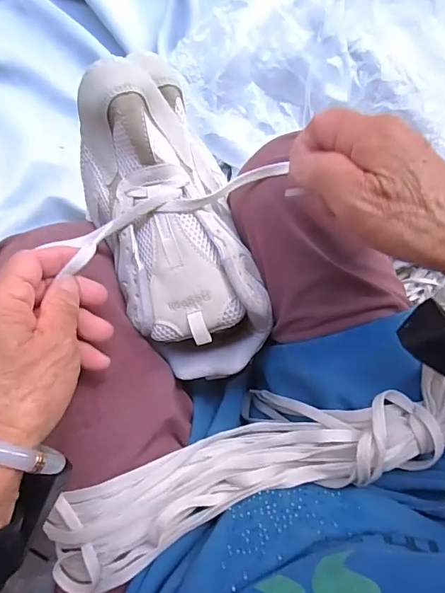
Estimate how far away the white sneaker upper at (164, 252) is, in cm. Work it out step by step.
Edge pixels: (102, 59), (227, 375)
Real size ≈ 24.7 cm
Size in pixels = √((227 − 102)² + (375 − 59)²) = 340 px
Focal length ≈ 440 px
Depth = focal length × real size / size in pixels = 440 × 24.7 / 340 = 32.0 cm
